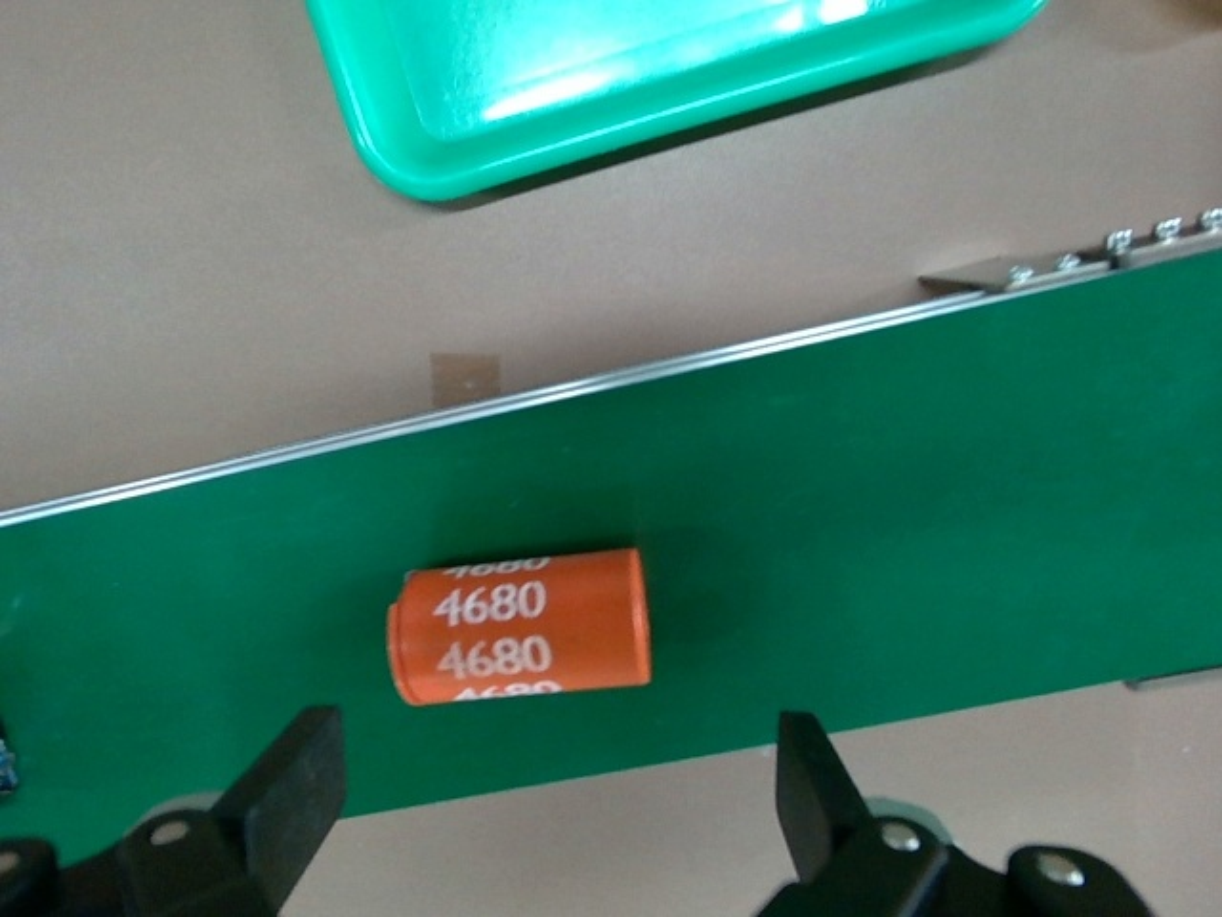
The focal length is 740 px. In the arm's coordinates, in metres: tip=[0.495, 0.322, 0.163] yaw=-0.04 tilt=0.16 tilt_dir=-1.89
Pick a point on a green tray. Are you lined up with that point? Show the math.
Green tray: pixel (468, 96)
Spot straight below the gripper: (587, 601)
Offset right in the image ≈ -0.047 m
Offset up in the image ≈ 0.160 m
Image right, in the arm's axes = (cos(yaw), sin(yaw)) = (cos(-0.04), sin(-0.04)) = (0.999, -0.040)
Image up, in the arm's axes = (-sin(yaw), cos(yaw)) = (0.040, 0.999)
Move = offset right * image right + offset up * image up = -0.047 * (0.999, -0.040) + 0.160 * (0.040, 0.999) = (-0.041, 0.162) m
Goal = tip + move = (0.495, 0.322) + (-0.041, 0.162) = (0.454, 0.484) m
Distance to move = sqrt((-0.041)^2 + 0.162^2) = 0.167 m
Lined up (within 0.02 m)? 0.167 >= 0.02, so no
